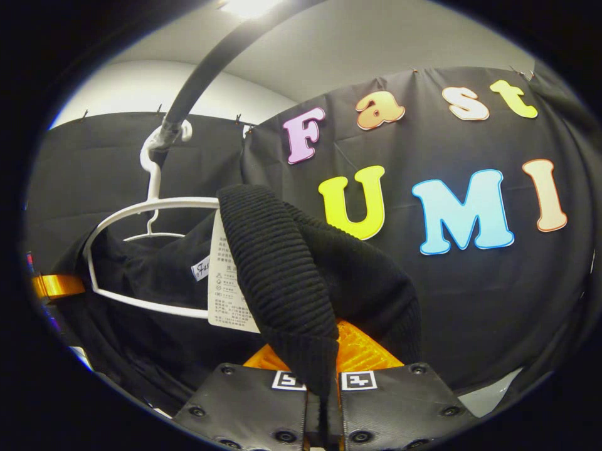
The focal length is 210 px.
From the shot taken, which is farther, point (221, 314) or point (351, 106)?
point (351, 106)

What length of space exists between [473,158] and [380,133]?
0.401m

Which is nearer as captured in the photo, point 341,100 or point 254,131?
point 341,100

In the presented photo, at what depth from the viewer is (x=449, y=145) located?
0.522 metres

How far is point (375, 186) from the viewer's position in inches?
28.32

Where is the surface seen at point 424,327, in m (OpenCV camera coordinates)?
(0.445, 0.433, 0.540)

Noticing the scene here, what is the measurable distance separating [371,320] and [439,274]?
0.614 metres

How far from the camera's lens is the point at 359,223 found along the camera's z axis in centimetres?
75.0

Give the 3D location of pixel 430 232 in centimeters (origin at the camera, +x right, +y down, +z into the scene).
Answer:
(43.9, 2.6, 57.7)

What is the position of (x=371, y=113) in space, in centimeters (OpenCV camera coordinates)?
(30.0, -58.1, 73.0)

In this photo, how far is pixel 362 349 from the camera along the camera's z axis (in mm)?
78

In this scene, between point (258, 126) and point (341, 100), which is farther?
point (258, 126)

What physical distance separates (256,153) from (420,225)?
1024mm

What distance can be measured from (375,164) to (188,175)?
3.534ft

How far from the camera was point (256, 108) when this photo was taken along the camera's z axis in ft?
7.378

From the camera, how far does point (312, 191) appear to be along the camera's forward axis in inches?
36.03

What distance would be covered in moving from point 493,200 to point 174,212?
1.537 meters

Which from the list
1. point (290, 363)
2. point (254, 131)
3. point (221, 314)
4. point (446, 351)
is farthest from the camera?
point (254, 131)

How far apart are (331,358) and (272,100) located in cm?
303.0

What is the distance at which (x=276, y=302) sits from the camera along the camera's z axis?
73mm

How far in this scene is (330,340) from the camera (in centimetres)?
7.1

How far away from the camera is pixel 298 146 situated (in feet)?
3.187

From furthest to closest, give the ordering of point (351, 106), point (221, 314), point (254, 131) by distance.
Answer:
point (254, 131) → point (351, 106) → point (221, 314)
